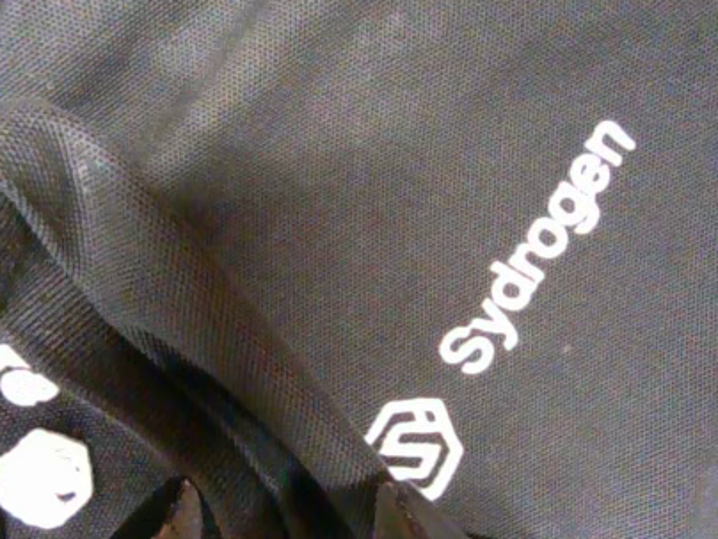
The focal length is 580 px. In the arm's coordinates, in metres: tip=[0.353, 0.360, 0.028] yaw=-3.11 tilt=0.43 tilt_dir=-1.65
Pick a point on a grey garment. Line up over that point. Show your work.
Grey garment: pixel (349, 120)
Where the gripper would land: (280, 473)
Gap right in the picture: about 0.014 m
Gap up in the picture: about 0.074 m
Picture right, in the arm's axes = (cos(yaw), sin(yaw)) = (cos(-3.11), sin(-3.11)) = (-1.000, -0.032)
Picture up, in the arm's axes = (-sin(yaw), cos(yaw)) = (0.032, -1.000)
Move = gap right * picture right + gap up * picture up = 0.014 * (-1.000, -0.032) + 0.074 * (0.032, -1.000) = (-0.012, -0.074) m
Target = tip + move = (0.353, 0.360) + (-0.012, -0.074) = (0.341, 0.286) m
Length of the move = sqrt((-0.012)^2 + (-0.074)^2) = 0.075 m
Lined up before the move (within 0.02 m)? 0.075 >= 0.02, so no
